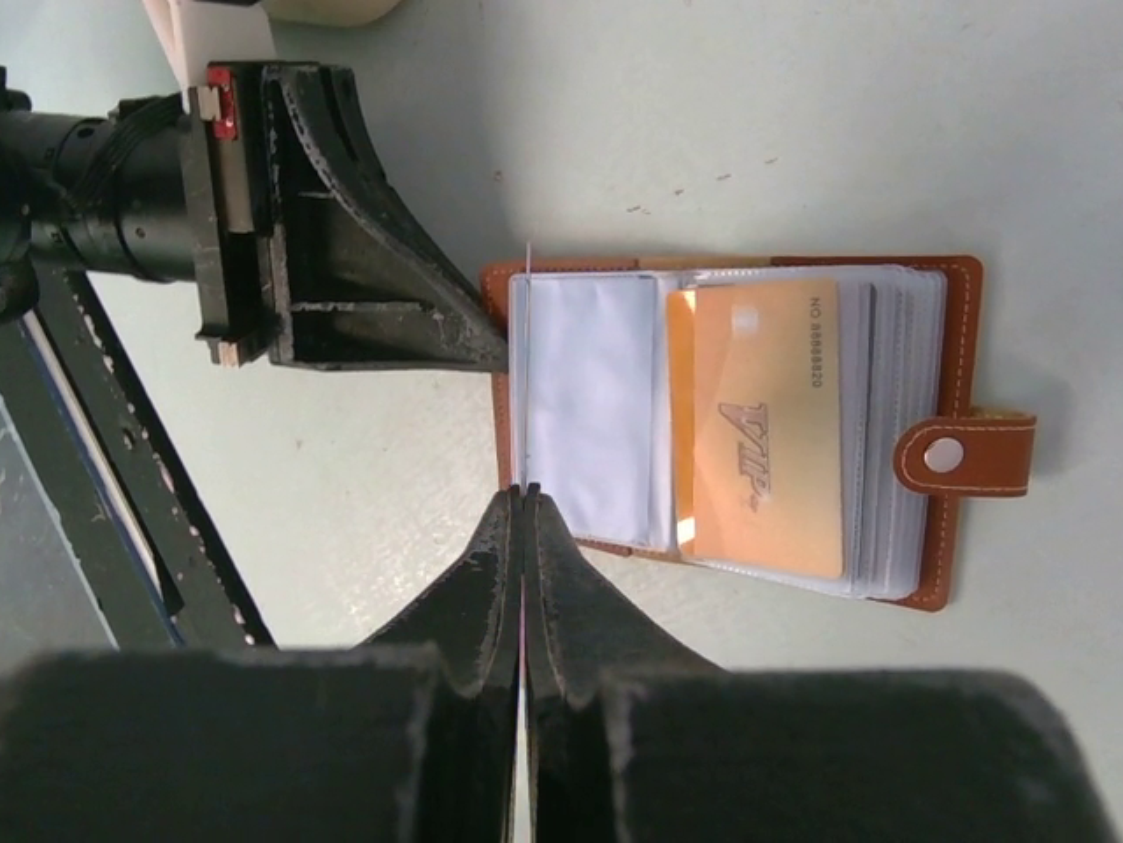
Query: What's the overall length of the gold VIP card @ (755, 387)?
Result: 8.4 centimetres.
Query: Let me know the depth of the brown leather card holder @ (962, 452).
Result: 19.2 centimetres.
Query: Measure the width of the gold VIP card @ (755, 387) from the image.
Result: 5.1 centimetres.
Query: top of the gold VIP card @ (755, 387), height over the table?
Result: 2.6 centimetres.
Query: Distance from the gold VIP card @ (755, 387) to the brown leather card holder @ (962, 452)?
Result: 5.6 centimetres.
